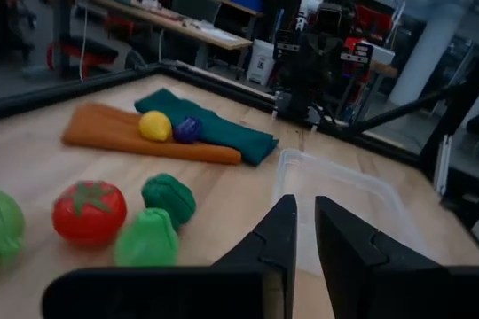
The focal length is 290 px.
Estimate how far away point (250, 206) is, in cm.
38.1
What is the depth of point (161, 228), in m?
0.231
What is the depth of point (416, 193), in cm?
61.5
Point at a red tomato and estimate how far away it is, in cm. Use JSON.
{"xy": [89, 207], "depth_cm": 23.4}
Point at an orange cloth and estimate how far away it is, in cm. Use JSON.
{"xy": [103, 127], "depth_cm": 40.2}
